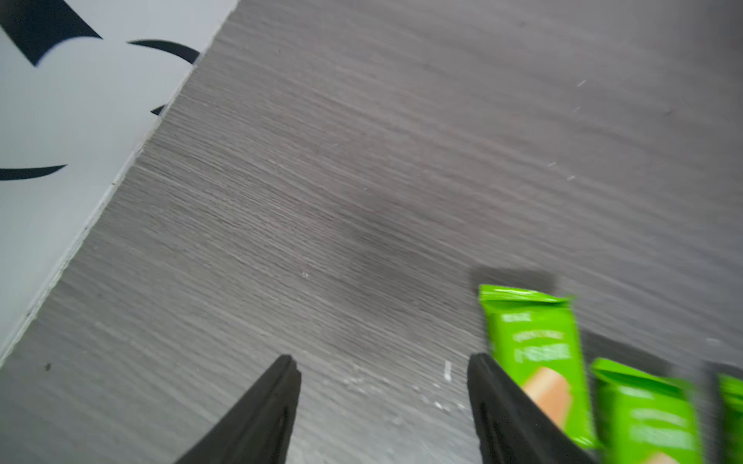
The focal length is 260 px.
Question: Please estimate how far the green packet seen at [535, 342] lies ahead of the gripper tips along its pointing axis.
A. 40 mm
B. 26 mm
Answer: A

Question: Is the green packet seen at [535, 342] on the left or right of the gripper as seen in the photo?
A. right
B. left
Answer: A

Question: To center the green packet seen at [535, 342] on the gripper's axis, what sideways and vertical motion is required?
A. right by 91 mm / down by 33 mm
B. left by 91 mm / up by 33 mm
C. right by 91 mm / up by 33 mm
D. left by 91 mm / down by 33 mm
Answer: A

